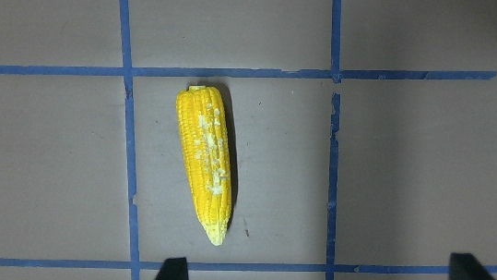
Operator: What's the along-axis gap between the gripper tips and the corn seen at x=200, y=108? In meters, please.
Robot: That'd be 0.308 meters.
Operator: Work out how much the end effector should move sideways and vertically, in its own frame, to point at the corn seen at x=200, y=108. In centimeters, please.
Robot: Shift 10.1 centimeters to the left and 2.9 centimeters up.
